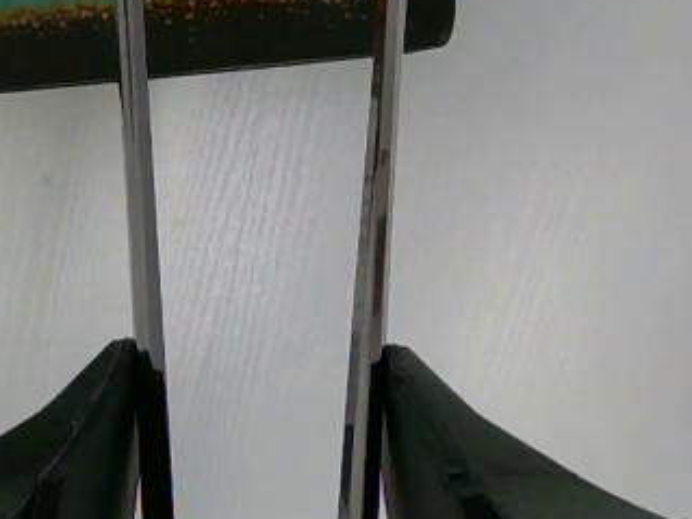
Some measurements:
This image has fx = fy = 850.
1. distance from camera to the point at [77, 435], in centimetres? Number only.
9.6
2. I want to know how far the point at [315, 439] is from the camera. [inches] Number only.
13.8
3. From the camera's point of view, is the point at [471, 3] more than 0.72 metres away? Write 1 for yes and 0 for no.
0
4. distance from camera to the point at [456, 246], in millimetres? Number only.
341
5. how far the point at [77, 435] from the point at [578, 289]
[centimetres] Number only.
29.4
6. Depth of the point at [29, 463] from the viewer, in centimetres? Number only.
8.8
